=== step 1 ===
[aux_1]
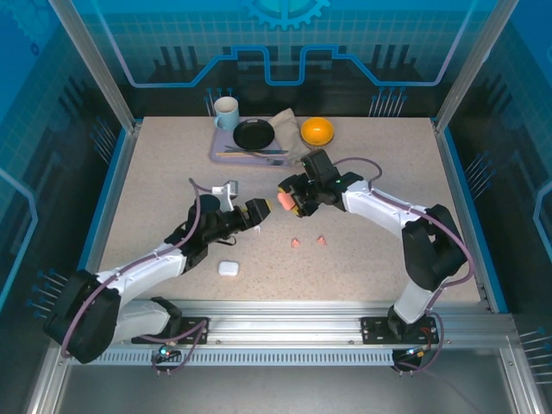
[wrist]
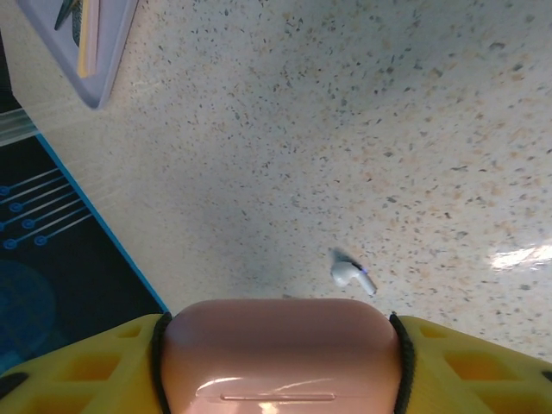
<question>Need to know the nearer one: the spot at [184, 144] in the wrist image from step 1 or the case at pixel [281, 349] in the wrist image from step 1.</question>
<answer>case at pixel [281, 349] in the wrist image from step 1</answer>
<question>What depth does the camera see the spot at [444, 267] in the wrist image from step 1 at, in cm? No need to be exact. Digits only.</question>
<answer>18</answer>
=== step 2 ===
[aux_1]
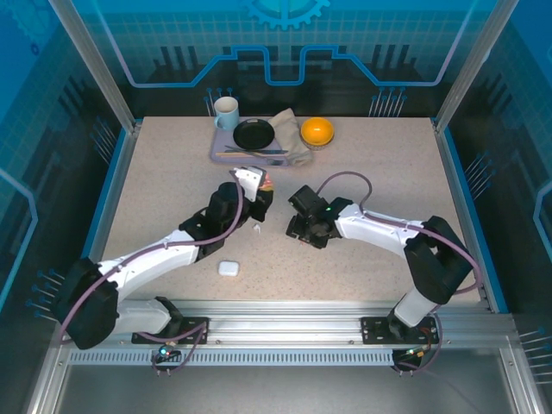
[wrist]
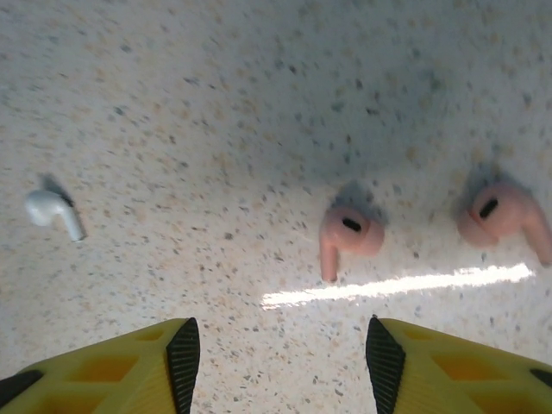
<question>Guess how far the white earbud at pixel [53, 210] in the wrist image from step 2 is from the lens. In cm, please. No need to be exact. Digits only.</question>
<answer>17</answer>
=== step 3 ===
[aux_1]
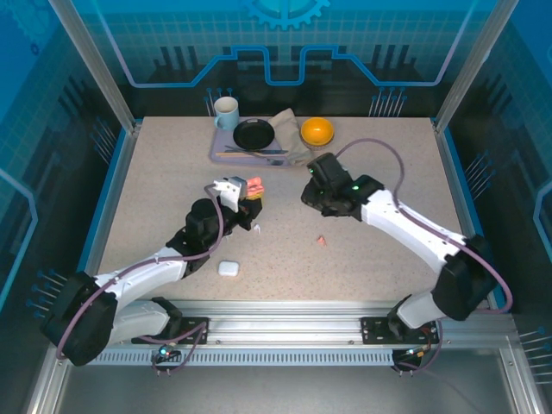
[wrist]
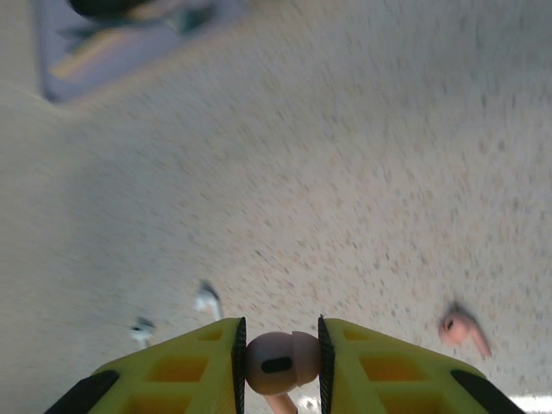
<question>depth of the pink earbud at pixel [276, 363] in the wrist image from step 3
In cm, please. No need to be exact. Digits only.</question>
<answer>8</answer>
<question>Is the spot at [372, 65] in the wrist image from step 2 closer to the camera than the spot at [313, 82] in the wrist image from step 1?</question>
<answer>Yes.</answer>
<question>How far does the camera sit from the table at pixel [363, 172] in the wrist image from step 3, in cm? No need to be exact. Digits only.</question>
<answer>25</answer>
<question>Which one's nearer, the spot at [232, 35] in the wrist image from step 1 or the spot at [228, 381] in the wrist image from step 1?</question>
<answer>spot at [228, 381] in the wrist image from step 1</answer>
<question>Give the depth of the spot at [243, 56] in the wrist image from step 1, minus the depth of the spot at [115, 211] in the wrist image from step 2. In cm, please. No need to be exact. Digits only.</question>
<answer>4</answer>
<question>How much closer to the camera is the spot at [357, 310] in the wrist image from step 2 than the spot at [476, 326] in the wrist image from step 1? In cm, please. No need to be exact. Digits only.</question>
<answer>5</answer>
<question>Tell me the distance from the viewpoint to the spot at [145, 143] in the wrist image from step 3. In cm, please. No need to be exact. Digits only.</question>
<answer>34</answer>
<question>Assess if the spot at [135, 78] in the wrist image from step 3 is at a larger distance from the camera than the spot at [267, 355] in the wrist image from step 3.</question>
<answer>Yes.</answer>
